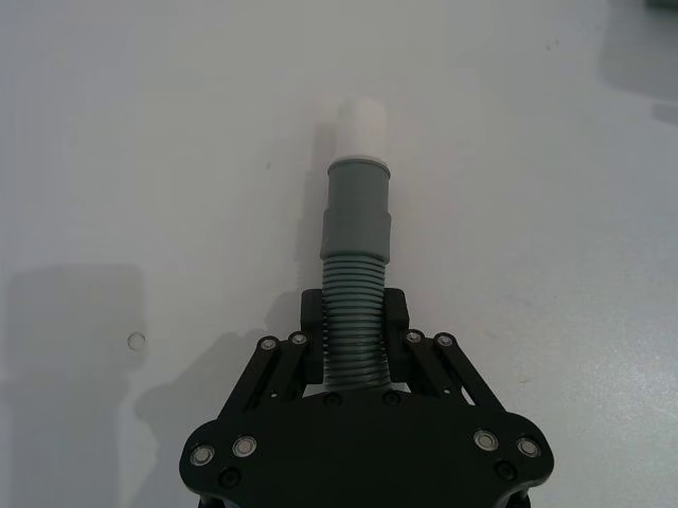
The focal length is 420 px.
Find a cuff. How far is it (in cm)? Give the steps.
Location: (357, 217)
Endpoints: (355, 251), (360, 156)
Apparent span = √((360 − 355)² + (251 − 156)²) = 95 px
True span ≈ 3.4 cm
Distance = focal length × true span ÷ apparent span = 420 × 3.4 ÷ 95 = 15.0 cm
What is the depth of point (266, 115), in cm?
18.6
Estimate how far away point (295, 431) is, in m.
0.098
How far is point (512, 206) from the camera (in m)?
0.174
